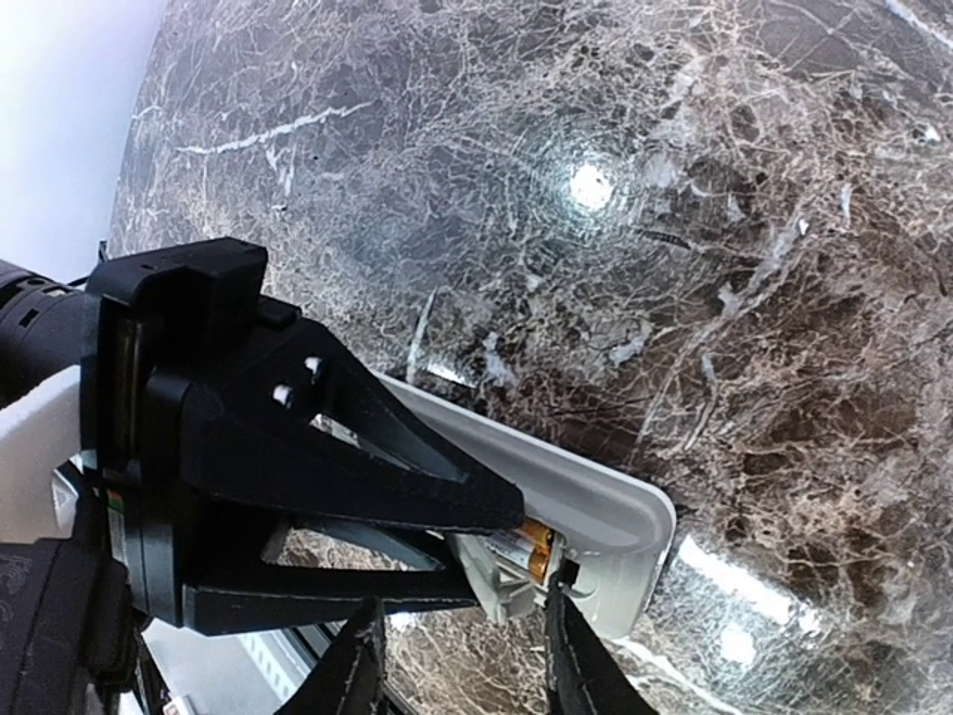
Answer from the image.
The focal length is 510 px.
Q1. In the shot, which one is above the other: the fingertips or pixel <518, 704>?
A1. The fingertips

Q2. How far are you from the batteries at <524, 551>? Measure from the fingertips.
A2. Approx. 5.0 cm

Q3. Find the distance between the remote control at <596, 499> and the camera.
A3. Approx. 13.5 cm

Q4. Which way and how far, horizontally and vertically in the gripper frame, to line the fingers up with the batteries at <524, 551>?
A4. 1.8 cm to the right, 2.4 cm down

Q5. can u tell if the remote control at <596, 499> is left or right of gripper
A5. Right

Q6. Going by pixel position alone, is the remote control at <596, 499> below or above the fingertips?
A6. Above

